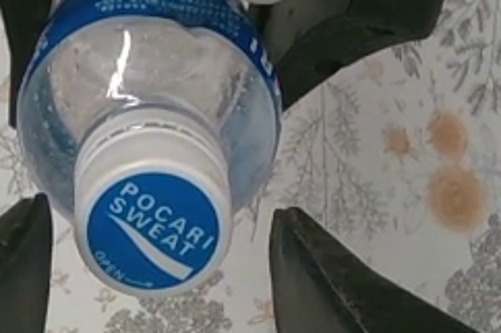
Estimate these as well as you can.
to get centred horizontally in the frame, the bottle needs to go right.
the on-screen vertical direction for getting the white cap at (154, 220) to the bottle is up
